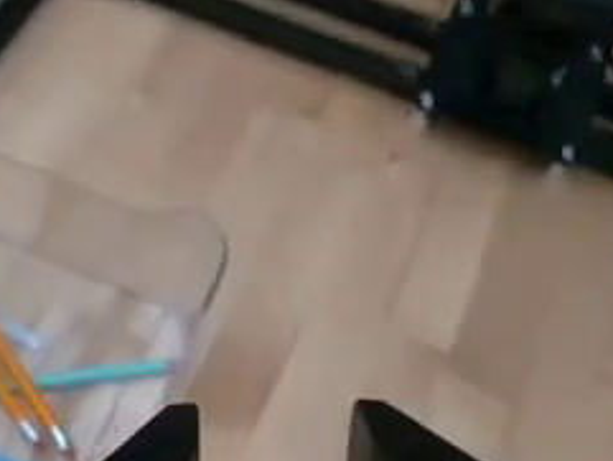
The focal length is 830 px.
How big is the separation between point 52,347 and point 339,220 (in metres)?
0.214

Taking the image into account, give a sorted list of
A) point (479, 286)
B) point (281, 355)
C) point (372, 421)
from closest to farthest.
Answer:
point (372, 421) < point (281, 355) < point (479, 286)

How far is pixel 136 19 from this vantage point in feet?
2.131

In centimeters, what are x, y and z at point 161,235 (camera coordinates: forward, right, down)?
(54.9, -9.9, 0.4)

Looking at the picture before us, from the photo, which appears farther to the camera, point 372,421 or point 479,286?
point 479,286

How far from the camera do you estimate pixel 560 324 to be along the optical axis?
0.566 m

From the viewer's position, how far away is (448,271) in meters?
0.573

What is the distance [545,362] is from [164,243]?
26.0cm

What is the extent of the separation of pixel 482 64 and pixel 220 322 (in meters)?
0.274

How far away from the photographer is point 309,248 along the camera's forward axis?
563mm

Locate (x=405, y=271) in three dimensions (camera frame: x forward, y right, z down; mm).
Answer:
(567, 64, 28)

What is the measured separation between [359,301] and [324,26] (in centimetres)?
24.6

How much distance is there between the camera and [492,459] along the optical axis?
505 mm

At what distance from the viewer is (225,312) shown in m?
0.527

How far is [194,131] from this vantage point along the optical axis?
60.1 centimetres

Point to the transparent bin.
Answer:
(69, 192)

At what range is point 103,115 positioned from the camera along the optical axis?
594mm

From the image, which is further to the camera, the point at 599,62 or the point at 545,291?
the point at 599,62
